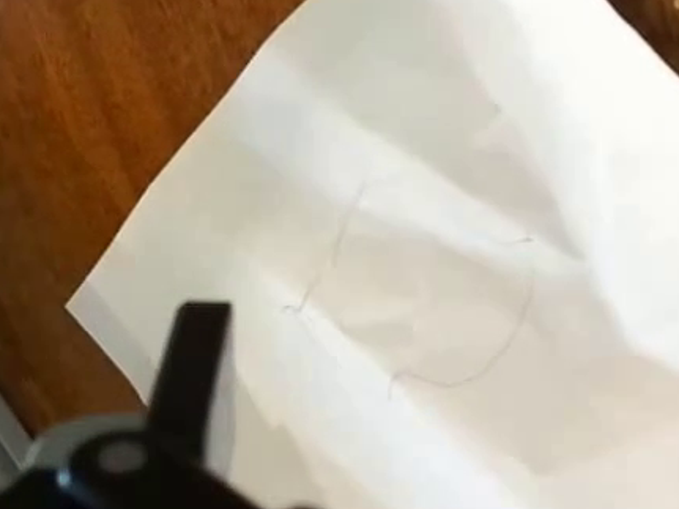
From this vantage point, how far off is the spot at pixel (526, 423)? Report lengths in cm. Format: JSON

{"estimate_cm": 40.1}

Length of the straight line joining the spot at pixel (404, 156) and the spot at pixel (526, 423)? Report lengths in cm. Format: JSON

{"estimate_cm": 10.1}

Tell me if the spot at pixel (569, 111) is farther away than the spot at pixel (76, 216). Format: JSON

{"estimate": false}

Between the spot at pixel (465, 300) and the spot at pixel (397, 197), how far is it? Report lengths in cm. Format: JSON

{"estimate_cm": 4.3}

Is distance camera to the spot at pixel (465, 300) smaller than 50 centimetres? Format: JSON

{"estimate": true}

